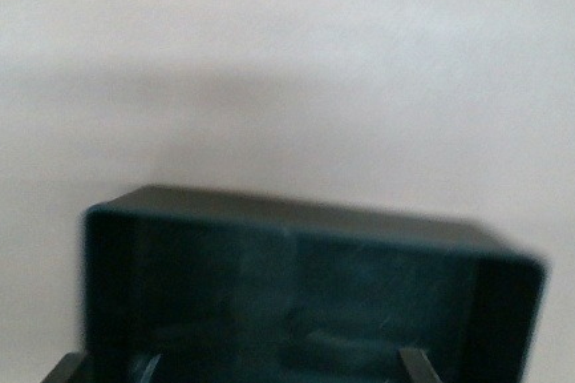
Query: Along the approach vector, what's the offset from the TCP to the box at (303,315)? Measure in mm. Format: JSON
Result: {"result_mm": 291}
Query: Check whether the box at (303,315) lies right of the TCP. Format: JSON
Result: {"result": true}
